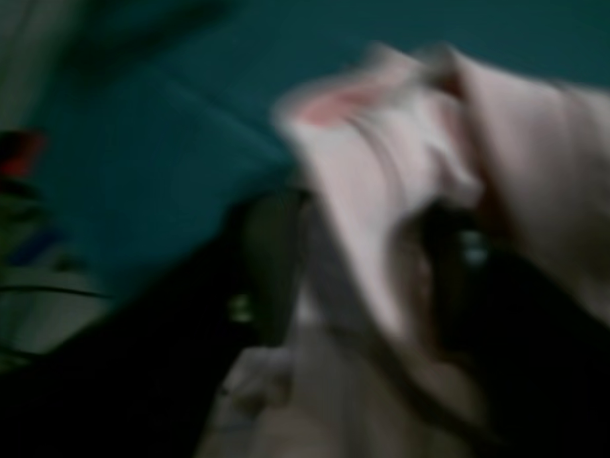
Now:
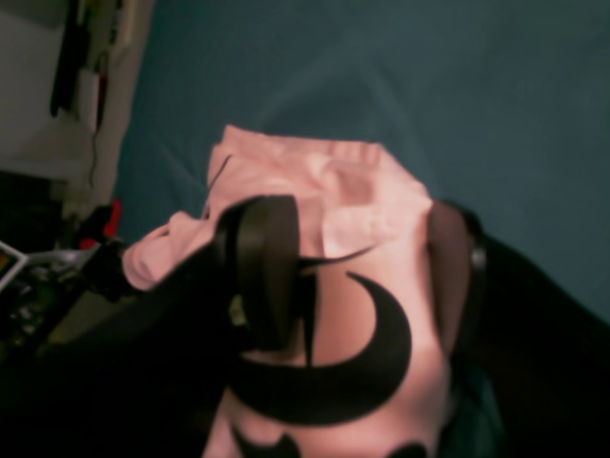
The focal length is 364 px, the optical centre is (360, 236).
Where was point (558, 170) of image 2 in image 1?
out of view
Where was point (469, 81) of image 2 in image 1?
out of view
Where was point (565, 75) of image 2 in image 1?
out of view
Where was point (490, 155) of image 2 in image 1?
out of view
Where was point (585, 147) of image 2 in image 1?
out of view
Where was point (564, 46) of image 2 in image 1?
out of view
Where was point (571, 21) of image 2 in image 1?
out of view
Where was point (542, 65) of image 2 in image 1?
out of view
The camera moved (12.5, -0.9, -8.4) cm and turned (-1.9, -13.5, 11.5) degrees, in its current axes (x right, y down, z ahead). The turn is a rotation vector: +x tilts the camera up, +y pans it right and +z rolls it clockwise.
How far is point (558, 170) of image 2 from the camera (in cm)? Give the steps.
In image 1: out of view, so can't triangulate
Depth: about 12.1 cm
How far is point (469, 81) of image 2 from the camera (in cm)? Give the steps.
In image 1: out of view, so can't triangulate
Depth: about 14.7 cm
